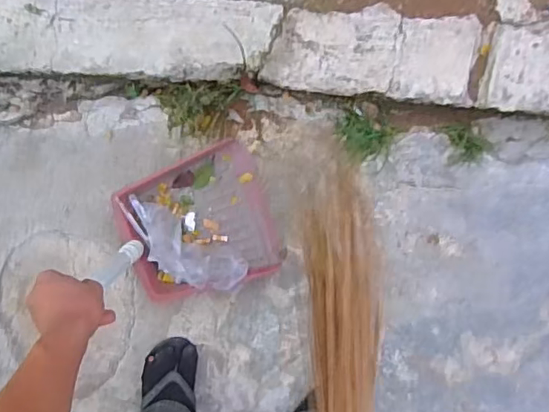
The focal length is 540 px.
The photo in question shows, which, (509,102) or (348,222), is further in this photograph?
(509,102)

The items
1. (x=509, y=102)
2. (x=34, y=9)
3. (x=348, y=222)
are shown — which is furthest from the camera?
(x=509, y=102)

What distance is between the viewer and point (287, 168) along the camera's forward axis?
105.6 centimetres

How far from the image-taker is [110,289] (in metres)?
1.054

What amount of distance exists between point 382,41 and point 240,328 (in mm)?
593

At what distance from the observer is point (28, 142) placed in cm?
102.8

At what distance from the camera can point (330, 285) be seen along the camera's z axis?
659 mm

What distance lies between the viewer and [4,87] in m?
0.972

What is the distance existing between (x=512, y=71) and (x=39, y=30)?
0.821 meters

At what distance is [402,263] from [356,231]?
423mm

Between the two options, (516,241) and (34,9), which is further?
(516,241)

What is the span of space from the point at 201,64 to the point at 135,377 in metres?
0.639

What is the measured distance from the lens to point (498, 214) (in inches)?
44.38

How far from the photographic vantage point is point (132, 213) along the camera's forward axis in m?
0.999

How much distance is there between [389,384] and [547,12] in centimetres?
72.6

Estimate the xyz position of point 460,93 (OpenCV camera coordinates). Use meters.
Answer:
(0.307, -0.189, 1.024)

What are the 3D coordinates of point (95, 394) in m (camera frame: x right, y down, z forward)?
(-0.382, 0.402, 1.079)

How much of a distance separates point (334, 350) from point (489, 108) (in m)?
0.622

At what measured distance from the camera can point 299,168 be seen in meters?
1.057

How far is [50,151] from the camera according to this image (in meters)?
1.037

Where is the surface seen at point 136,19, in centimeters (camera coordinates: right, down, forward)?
(-24.8, -32.4, 95.1)

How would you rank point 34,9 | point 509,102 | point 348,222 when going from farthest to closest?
point 509,102, point 34,9, point 348,222
